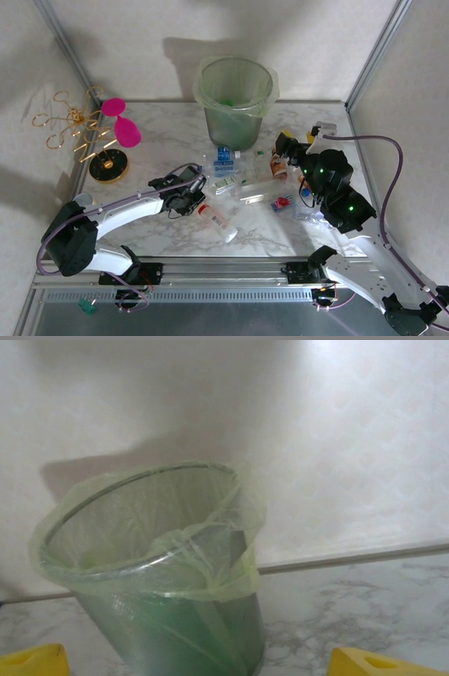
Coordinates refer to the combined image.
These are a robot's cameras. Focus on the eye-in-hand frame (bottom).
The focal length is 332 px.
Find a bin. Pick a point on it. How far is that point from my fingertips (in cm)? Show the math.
Where the fingertips would meet: pixel (198, 663), depth ≈ 9.3 cm
Bin: pixel (171, 585), depth ≈ 32.1 cm
Ahead = object depth - fingertip depth = 32.1 - 9.3 = 22.8 cm
Right of the fingertips ≈ -2.4 cm
Down from the fingertips ≈ 1.1 cm
Total distance = √(ahead² + right² + down²) = √(22.8² + (-2.4)² + 1.1²) = 23.0 cm
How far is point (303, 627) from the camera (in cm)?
53.8
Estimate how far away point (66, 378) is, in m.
0.526
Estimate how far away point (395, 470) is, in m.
0.540
